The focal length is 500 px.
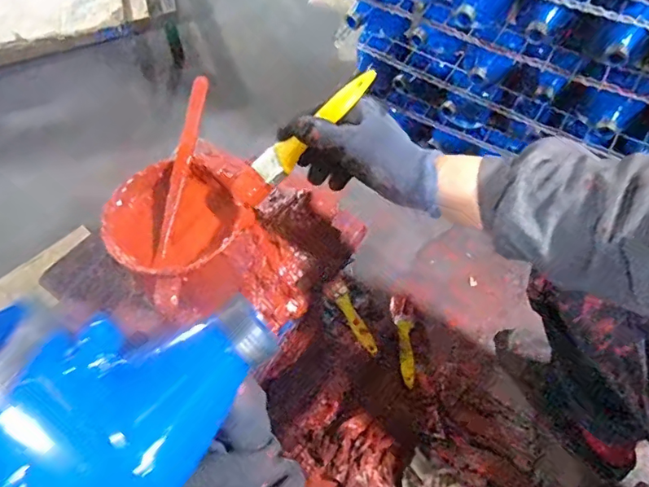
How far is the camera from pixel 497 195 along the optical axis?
15.44 inches

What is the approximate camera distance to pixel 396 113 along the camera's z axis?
0.858 m

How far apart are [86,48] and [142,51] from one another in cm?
12.2

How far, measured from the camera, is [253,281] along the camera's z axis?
0.528m

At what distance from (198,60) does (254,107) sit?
0.256 m

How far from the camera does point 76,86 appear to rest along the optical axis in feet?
3.753

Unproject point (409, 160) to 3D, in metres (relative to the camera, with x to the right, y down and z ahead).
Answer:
(0.071, -0.070, 0.419)

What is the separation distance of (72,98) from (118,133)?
0.121 metres

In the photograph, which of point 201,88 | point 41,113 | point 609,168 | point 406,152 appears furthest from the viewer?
point 41,113

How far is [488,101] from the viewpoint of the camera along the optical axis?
2.441 ft

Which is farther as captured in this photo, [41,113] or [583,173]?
[41,113]

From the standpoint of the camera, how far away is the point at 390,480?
710mm

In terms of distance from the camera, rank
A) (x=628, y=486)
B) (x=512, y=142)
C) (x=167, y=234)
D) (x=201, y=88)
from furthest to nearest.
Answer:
(x=512, y=142)
(x=628, y=486)
(x=201, y=88)
(x=167, y=234)

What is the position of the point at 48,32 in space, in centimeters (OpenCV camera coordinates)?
(-61.9, -47.4, 111.8)

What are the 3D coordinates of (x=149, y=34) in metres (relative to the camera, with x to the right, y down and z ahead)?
(-0.416, -0.497, 1.187)

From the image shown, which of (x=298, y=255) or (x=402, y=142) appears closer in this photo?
(x=402, y=142)

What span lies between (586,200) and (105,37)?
3.706 ft

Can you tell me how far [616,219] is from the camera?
0.352m

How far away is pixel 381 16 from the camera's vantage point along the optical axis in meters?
0.751

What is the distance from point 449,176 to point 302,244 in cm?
20.5

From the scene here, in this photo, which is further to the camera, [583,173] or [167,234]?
[167,234]

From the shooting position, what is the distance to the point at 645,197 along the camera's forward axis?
1.142ft

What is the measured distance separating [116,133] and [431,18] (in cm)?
81.7
